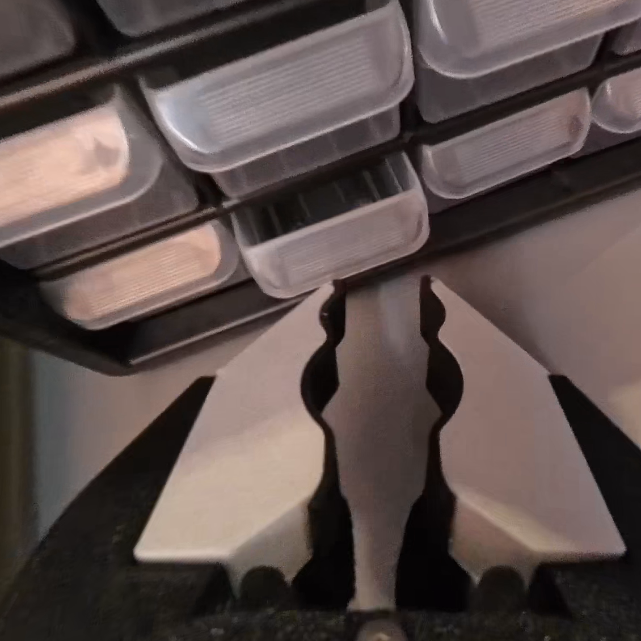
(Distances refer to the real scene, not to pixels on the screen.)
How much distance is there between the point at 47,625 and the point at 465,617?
50 mm

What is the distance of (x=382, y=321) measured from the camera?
184 mm

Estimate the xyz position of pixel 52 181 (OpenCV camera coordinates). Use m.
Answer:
(-0.053, -0.028, 0.104)

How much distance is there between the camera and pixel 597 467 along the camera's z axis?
2.71 inches

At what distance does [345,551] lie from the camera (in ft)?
0.51

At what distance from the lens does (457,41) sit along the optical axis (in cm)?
9.6

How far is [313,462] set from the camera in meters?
0.08

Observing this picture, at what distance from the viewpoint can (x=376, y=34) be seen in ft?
0.31

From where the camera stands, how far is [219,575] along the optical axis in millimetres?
63

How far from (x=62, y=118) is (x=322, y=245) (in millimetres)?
68

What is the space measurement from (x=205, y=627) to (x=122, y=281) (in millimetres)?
114

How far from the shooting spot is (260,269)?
0.469ft

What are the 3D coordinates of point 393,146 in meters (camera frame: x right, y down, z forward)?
(0.023, -0.051, 0.133)

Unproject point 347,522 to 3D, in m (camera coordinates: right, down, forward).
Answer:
(0.011, 0.071, 0.159)

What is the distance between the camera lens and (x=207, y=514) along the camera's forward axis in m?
0.07
